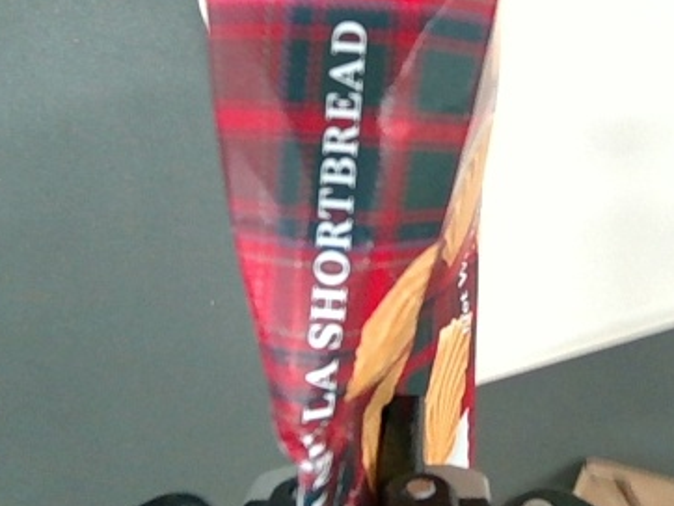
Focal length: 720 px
Is the spot at (432,350) nearer than 9 cm to the camera or not?
A) Yes
B) No
B

Could you estimate how far the spot at (192,155) is from the camera?
A) 23.9 cm
B) 38.6 cm
B

how much further back is the spot at (633,239) compared to the spot at (291,134)
A) 67.0 cm
B) 30.5 cm
B

What's the as-the-crow-flies distance from the spot at (291,134) to the spot at (622,73)?
A) 201.7 cm
B) 110.6 cm
C) 60.6 cm
D) 33.2 cm
D

Find the distance between the spot at (673,133) and the camera.
A) 37.6 cm
B) 68.5 cm
A

How far from the camera would you say the spot at (99,186) is?
A) 12.6 cm
B) 18.4 cm
C) 39.1 cm
D) 26.8 cm
C

Estimate the camera's range to the spot at (622,73).
A) 17.5 cm
B) 25.4 cm
C) 36.8 cm
D) 53.4 cm
C

